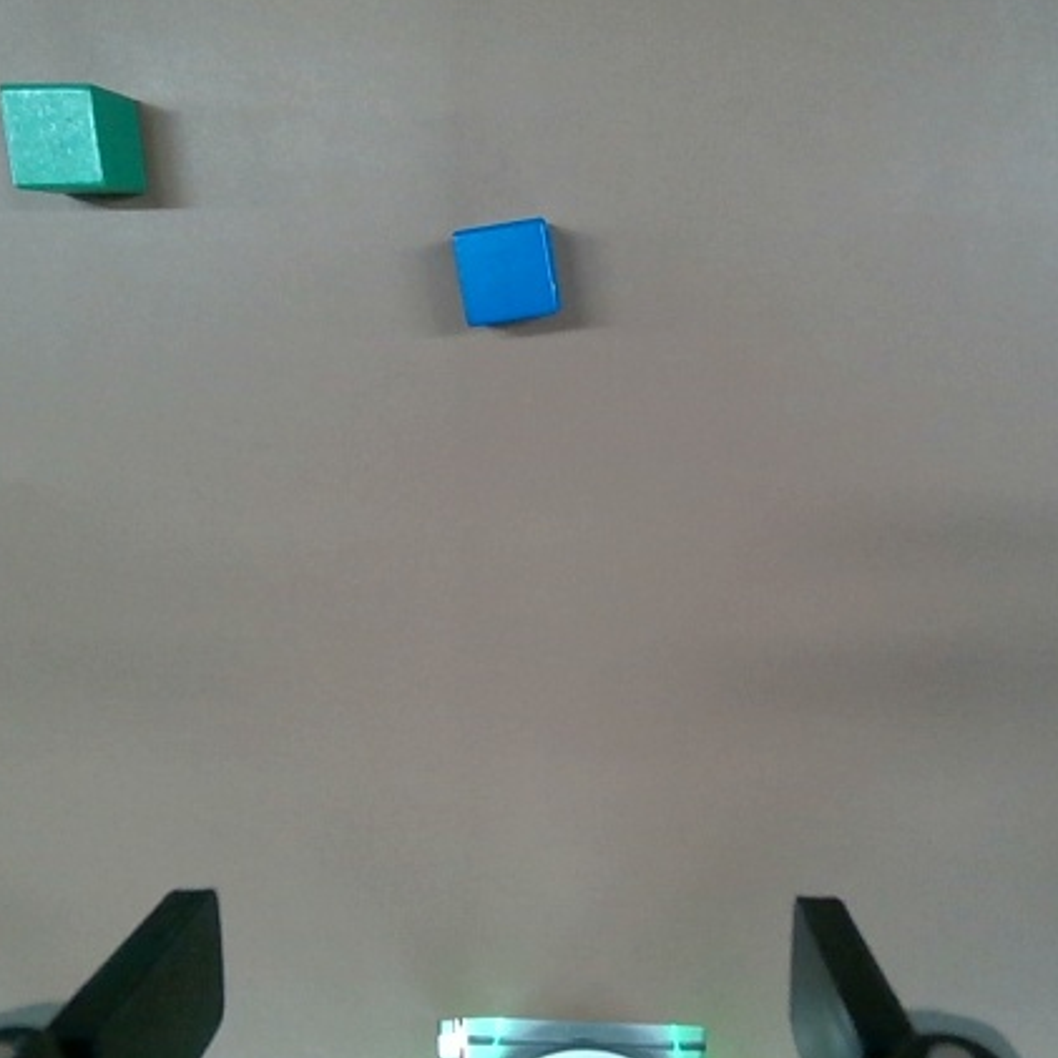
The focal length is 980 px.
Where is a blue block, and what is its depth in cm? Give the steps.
Location: (506, 260)
Edges: (460, 279), (555, 266)
Span in pixels = sqrt((555 - 460)**2 + (279 - 266)**2) = 96 px
Physical span ~ 5.0 cm
Depth = focal length * physical span / span in pixels = 980 * 5.0 / 96 = 51.0 cm
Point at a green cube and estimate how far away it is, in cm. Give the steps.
Location: (69, 134)
Edges: (74, 86), (74, 192)
Span in pixels = 192 - 86 = 106 px
Physical span ~ 5.1 cm
Depth = focal length * physical span / span in pixels = 980 * 5.1 / 106 = 47.2 cm
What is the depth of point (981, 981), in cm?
69.5
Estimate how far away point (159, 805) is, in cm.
66.2
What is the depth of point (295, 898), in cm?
68.2
